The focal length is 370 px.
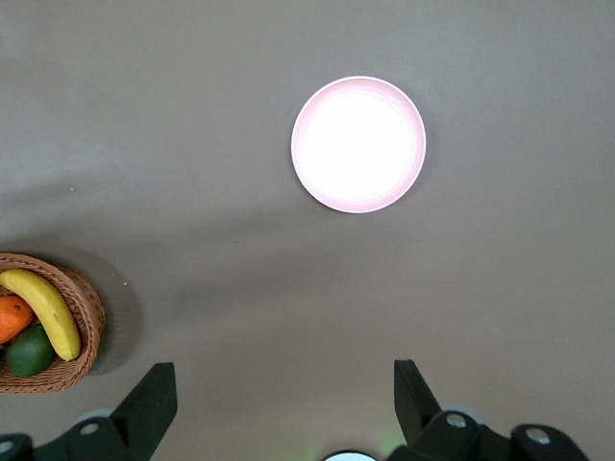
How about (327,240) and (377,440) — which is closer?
(327,240)

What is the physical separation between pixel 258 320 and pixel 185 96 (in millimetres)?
382

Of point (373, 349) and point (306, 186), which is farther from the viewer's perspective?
point (373, 349)

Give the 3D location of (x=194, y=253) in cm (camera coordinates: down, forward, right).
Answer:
(3.5, 62.2, -19.3)

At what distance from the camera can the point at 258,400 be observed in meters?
0.677

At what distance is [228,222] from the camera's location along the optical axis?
0.608 m

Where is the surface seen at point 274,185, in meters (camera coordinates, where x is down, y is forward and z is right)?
(-0.073, 0.591, -0.056)

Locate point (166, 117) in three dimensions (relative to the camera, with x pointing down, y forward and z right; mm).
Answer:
(-178, 576, -223)

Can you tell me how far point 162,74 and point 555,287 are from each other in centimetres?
71.0

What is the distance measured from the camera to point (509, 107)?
54.7 cm

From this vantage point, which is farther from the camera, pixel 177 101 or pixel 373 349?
pixel 373 349

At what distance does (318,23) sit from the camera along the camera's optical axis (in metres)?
0.537

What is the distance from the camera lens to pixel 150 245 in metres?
0.623

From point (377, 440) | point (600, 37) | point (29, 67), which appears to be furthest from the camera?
point (377, 440)

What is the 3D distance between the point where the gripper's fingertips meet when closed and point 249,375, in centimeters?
54.9

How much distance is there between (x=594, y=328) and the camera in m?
0.615

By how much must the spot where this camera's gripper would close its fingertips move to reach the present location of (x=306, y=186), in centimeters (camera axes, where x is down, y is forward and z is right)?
(-12.9, 40.5, 0.5)

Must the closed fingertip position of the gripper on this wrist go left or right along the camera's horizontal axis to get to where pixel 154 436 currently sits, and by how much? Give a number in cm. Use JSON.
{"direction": "left", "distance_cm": 4.3}

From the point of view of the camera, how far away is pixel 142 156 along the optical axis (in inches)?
23.26

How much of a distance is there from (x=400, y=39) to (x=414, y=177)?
20.0 centimetres

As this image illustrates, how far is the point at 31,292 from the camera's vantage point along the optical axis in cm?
59.6

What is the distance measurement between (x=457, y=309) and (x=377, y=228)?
19.6 centimetres

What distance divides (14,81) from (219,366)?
1.872ft

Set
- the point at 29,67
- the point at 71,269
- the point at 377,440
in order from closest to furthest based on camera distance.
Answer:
the point at 29,67 < the point at 71,269 < the point at 377,440

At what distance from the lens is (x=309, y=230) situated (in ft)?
1.980

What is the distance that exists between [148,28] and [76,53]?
4.76 inches

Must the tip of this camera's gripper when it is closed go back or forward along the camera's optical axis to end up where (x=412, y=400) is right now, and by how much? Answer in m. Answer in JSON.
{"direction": "back", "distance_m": 0.043}
